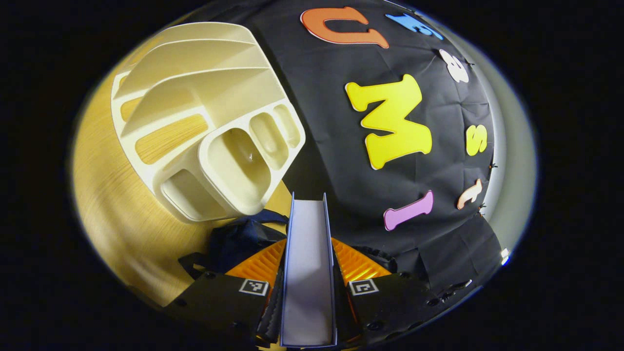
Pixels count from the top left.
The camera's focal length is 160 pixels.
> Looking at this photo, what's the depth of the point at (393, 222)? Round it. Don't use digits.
sixty-five centimetres
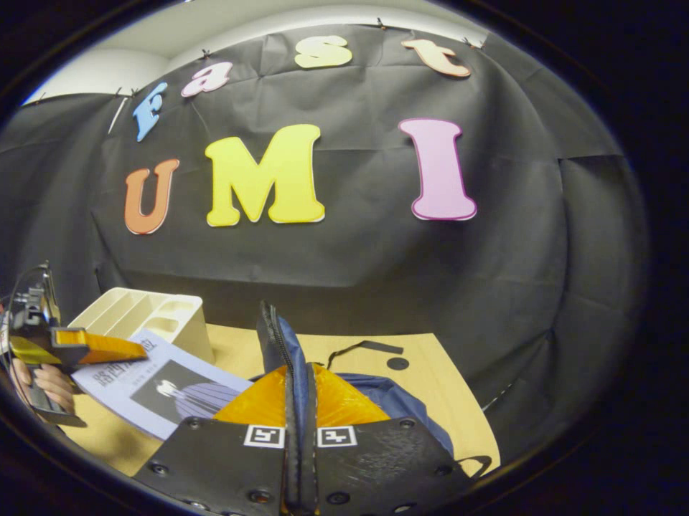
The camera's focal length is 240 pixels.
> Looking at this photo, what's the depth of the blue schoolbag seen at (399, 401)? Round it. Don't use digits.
thirty-two centimetres
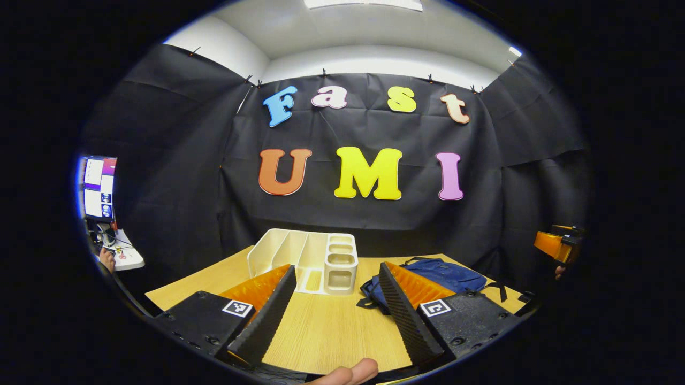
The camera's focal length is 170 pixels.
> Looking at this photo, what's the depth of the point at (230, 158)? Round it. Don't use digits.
eighty-seven centimetres
